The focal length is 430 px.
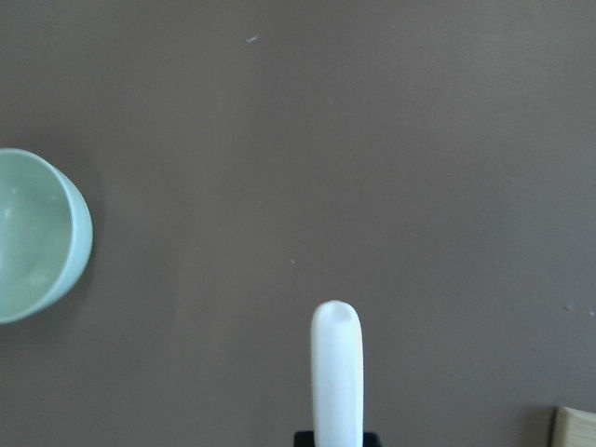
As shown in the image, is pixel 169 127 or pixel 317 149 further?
pixel 169 127

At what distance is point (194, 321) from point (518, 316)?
249mm

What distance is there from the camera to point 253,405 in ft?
1.104

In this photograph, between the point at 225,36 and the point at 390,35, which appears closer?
the point at 390,35

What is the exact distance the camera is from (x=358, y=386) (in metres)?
0.133

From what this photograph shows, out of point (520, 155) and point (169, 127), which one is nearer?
point (520, 155)

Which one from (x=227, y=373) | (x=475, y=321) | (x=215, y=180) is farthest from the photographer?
(x=215, y=180)

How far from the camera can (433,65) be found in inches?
13.69

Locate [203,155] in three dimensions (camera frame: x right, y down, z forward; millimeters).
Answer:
(-82, -57, 370)

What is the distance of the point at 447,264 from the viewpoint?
32.7 centimetres

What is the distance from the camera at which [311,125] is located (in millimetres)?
358

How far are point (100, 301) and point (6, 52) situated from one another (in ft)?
0.873

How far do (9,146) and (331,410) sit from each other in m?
0.413

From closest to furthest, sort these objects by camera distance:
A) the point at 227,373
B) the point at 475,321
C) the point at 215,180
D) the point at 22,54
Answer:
the point at 475,321
the point at 227,373
the point at 215,180
the point at 22,54

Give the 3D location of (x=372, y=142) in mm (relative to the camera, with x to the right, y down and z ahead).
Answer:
(59, -65, 348)

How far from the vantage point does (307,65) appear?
0.365 metres

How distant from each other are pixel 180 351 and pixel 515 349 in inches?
10.13

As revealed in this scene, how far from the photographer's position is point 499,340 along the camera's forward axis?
314 millimetres

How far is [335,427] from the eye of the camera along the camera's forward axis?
0.131 m

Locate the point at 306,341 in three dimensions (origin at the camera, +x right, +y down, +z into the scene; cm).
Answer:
(0.6, 9.3, 33.6)

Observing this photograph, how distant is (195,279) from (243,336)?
0.062 metres

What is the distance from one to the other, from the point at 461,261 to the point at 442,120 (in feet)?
0.365

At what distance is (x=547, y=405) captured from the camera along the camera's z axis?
0.303m
